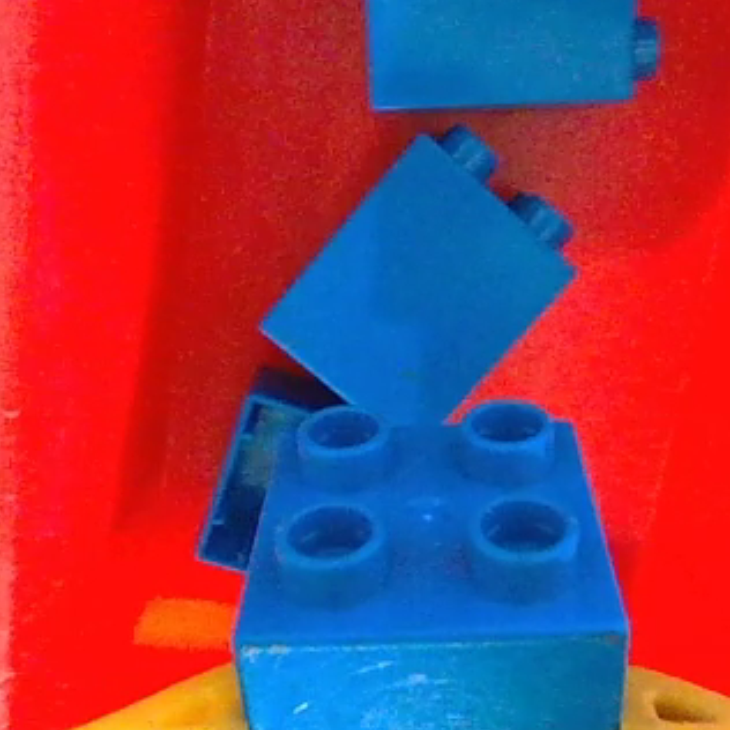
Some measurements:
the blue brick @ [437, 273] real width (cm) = 3.7
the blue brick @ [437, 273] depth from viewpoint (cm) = 13.5
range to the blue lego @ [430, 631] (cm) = 7.1
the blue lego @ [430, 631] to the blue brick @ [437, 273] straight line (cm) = 7.4
